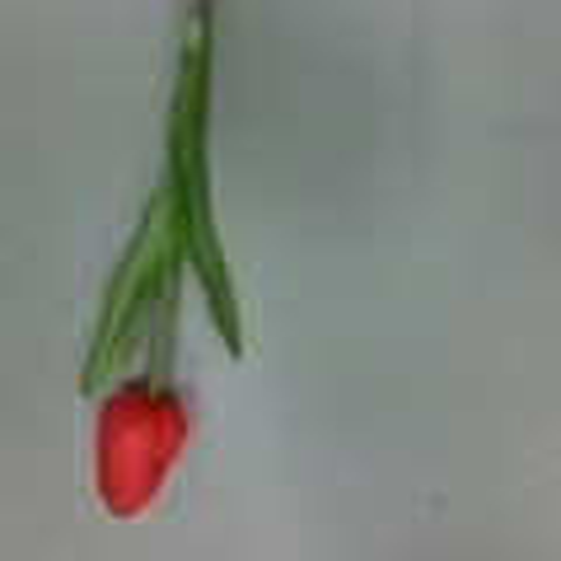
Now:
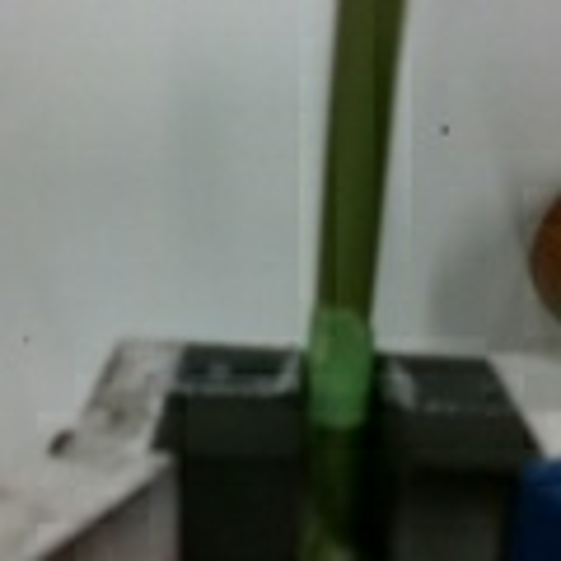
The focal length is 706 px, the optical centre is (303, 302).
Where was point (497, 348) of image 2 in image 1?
out of view
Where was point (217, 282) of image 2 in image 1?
[356, 441]
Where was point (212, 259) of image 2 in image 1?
[351, 418]
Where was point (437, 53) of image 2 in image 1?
out of view
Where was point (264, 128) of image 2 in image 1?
[418, 289]
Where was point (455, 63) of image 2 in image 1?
out of view
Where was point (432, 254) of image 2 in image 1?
out of view
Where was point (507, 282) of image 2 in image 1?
out of view
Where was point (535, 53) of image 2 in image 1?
out of view
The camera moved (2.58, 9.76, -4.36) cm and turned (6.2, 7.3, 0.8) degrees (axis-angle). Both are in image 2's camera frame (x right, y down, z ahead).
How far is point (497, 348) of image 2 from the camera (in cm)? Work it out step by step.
Match in image 1: out of view, so can't triangulate
Depth ~ 35.4 cm
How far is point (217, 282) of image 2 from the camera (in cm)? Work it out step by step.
Match in image 1: (356, 441)
Lens distortion: small
Without the rotation = (356, 441) rotated by (-6.2, -7.3, -0.8) degrees = (269, 522)
Shift in y = 522 - 282 = 240 px
Pixels from centre = 522 - 302 = 220 px
Depth = (focal length * move down - pixels from centre * move ahead) / shift = (706 * 9.76 - 220 * (-4.36)) / 240 = (6890.56 - (-959.2)) / 240 = 7849.76 / 240 = 32.7 cm
